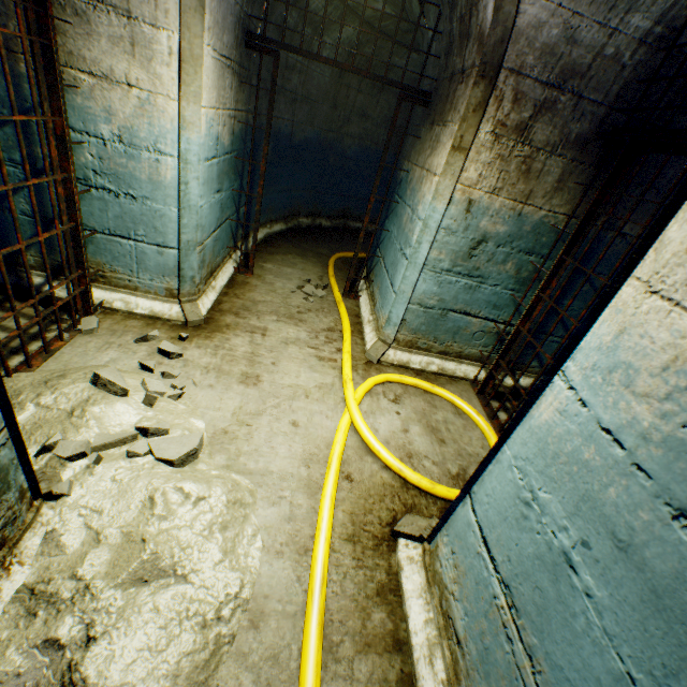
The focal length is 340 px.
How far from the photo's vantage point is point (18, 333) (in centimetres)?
195

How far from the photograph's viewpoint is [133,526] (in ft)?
4.71

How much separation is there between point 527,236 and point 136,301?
3210mm

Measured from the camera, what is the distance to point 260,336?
3086mm

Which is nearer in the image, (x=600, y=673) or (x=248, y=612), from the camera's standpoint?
(x=600, y=673)

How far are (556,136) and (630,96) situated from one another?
0.45 m

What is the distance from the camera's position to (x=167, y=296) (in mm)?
2893

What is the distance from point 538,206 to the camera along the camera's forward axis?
2580 mm

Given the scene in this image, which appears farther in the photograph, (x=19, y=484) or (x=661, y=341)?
(x=19, y=484)

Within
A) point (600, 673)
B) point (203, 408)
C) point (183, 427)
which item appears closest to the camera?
point (600, 673)

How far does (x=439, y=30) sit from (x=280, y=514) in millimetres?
3925

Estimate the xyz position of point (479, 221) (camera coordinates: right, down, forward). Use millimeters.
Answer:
(1038, -932, 2627)

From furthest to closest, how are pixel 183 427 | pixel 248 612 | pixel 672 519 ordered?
1. pixel 183 427
2. pixel 248 612
3. pixel 672 519

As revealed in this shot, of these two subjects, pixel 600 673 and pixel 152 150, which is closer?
pixel 600 673

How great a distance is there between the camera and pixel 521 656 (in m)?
1.01

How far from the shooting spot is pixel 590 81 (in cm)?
215

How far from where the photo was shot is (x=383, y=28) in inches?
191

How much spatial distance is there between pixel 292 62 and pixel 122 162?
10.7 feet

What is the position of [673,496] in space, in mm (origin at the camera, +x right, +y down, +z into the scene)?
(695, 322, 723)

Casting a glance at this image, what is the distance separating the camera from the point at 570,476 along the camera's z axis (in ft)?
3.19

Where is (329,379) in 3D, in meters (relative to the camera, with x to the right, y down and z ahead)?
(-0.12, 0.30, 2.83)

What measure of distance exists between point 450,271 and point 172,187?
2.20 meters

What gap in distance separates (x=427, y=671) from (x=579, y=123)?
316 cm
